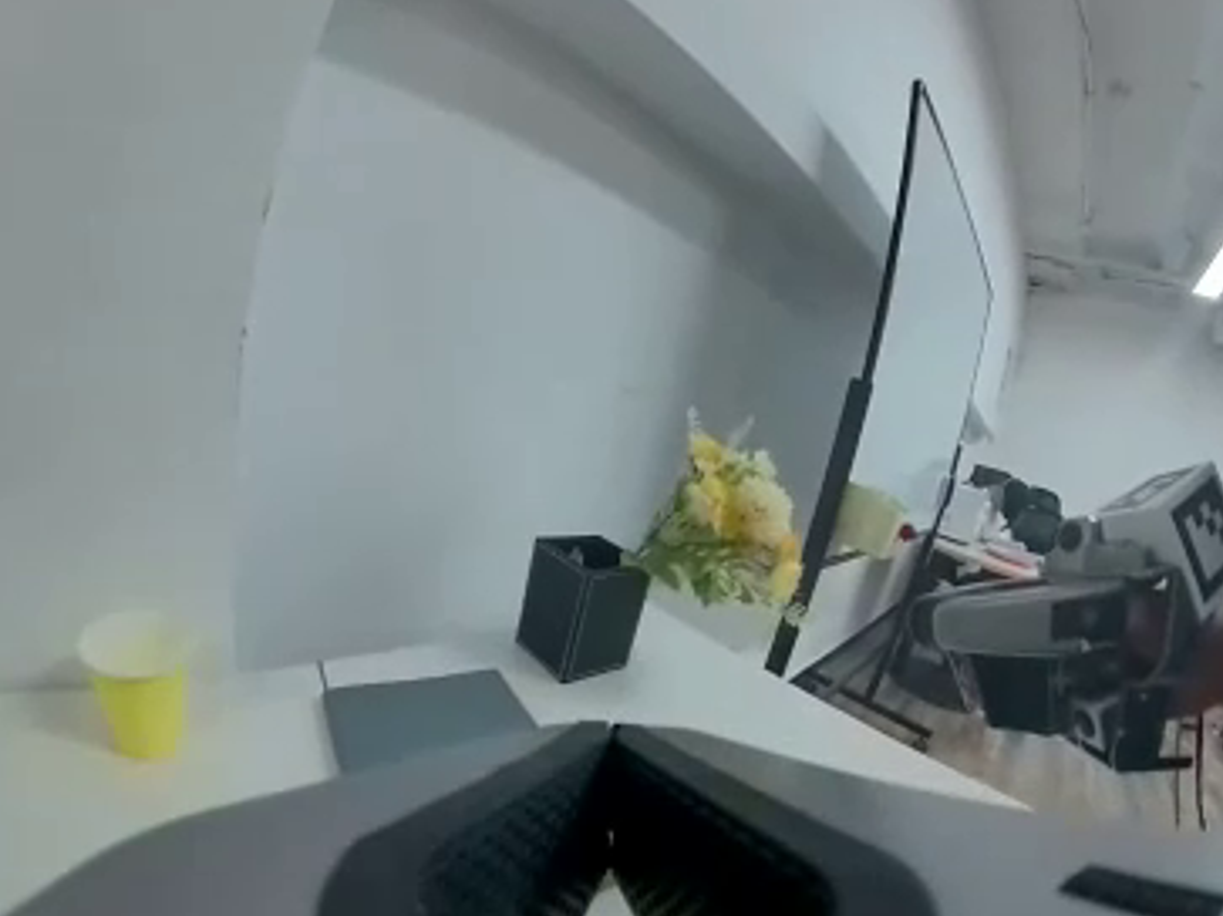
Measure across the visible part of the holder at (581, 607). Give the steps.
Real span ≈ 11.7 cm
Opposite edges: (523, 597), (638, 621)
Span in pixels = √((638 - 523)² + (621 - 597)²) = 117 px
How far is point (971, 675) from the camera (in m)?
0.23
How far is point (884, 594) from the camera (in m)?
2.71
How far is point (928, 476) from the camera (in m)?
1.32
